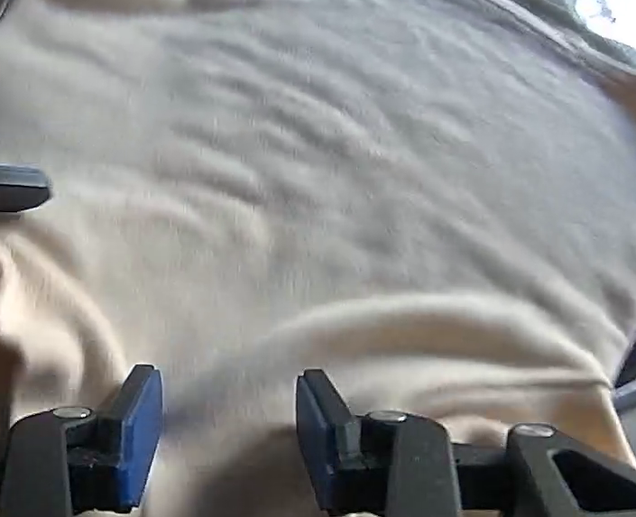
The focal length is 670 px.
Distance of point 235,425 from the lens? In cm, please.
Depth: 16.4 cm.
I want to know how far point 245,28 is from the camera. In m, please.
0.278 m from the camera.
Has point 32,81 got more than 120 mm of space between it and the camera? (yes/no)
yes
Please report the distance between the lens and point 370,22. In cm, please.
29.9 cm.
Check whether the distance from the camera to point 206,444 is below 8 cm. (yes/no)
no
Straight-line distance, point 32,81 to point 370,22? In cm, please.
Just about 15.6 cm.
